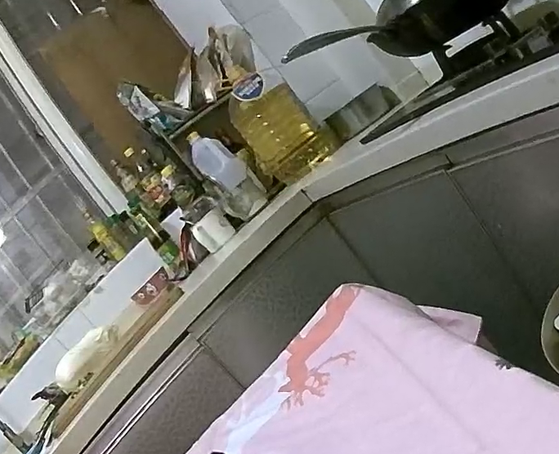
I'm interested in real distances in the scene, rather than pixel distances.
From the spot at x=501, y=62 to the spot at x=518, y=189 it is 20 cm.
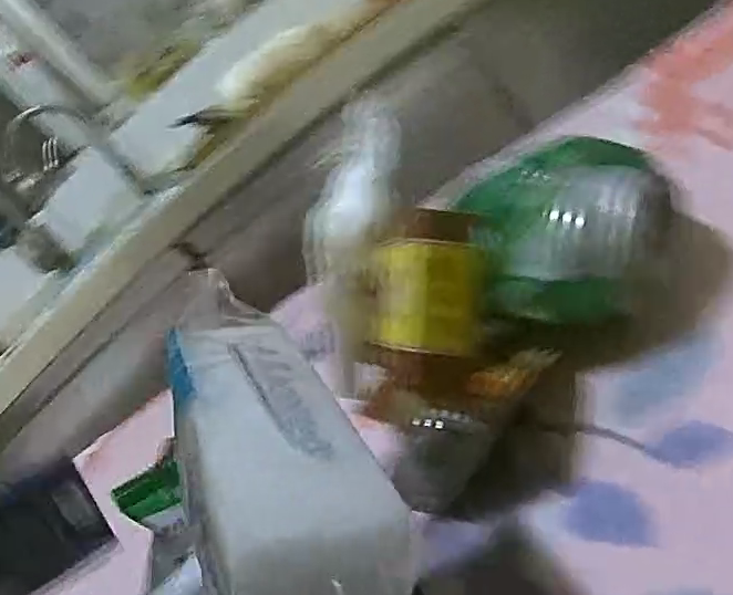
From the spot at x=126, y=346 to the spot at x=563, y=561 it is 68 cm.
